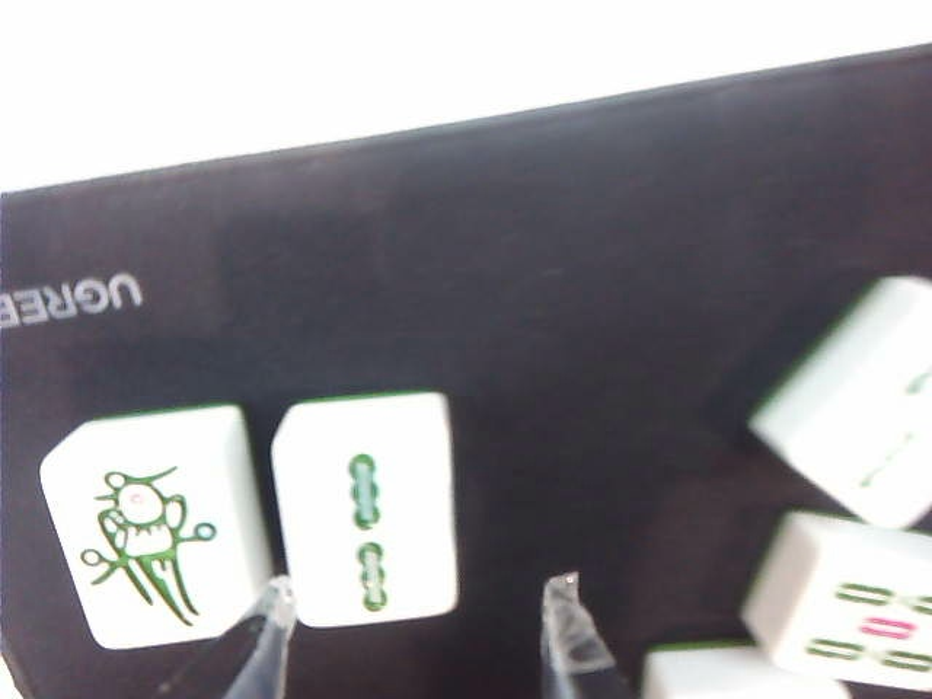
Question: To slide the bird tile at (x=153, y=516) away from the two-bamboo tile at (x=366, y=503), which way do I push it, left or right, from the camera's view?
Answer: Left.

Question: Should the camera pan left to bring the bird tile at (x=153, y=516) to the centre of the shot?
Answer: Yes.

